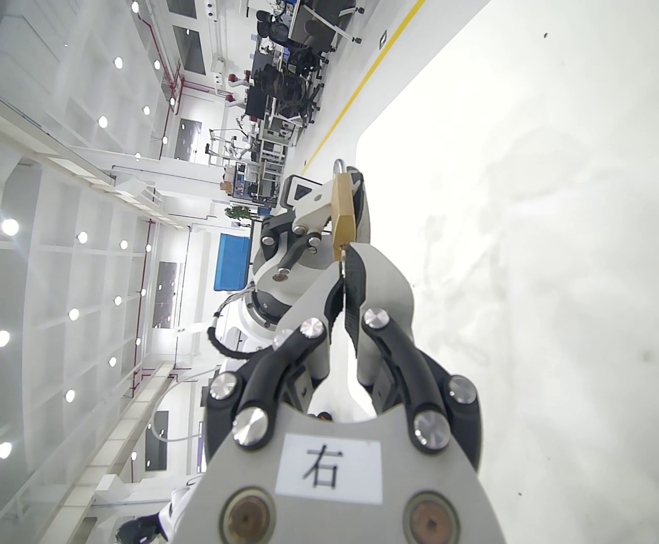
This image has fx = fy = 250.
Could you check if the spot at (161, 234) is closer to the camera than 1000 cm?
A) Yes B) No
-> A
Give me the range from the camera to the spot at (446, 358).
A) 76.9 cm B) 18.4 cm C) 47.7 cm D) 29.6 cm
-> D
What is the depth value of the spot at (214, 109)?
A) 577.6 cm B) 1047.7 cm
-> A
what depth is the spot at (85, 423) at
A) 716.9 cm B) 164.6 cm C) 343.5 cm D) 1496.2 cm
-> C
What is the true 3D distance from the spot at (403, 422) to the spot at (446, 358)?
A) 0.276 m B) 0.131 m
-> A
